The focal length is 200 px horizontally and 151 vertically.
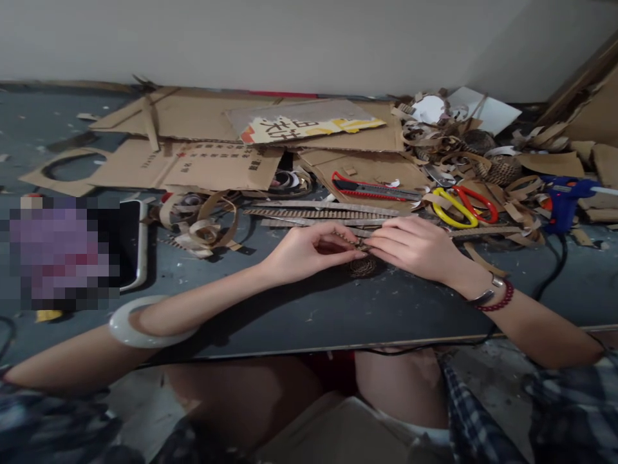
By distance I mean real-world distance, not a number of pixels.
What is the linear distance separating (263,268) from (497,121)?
570mm

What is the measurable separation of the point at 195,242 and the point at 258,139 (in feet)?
0.732

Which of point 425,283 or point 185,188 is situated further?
point 185,188

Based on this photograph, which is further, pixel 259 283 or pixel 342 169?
pixel 342 169

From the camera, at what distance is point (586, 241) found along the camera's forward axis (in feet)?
0.741

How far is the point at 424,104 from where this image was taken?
0.353 m

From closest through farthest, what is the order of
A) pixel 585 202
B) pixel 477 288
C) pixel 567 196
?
pixel 477 288
pixel 567 196
pixel 585 202

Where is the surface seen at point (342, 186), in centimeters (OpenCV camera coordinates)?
(5.1, -9.0, 30.1)

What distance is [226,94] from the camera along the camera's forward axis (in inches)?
19.33

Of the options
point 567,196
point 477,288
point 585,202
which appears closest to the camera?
point 477,288

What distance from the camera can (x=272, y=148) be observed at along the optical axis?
14.56 inches

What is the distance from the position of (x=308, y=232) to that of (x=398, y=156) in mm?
270

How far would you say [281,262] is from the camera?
0.223 meters

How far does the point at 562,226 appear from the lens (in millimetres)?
224

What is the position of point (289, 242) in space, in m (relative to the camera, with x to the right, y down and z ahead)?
(-0.018, 0.014, 0.225)

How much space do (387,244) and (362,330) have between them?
0.139m

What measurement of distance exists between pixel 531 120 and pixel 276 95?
637 millimetres

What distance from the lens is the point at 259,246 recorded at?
0.307 m

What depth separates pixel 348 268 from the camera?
0.247 meters

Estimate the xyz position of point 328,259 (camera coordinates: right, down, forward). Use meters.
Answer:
(0.022, 0.040, 0.226)

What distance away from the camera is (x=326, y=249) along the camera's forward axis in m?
0.261

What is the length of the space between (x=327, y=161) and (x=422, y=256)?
26.3 cm

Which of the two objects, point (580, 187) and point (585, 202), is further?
point (585, 202)
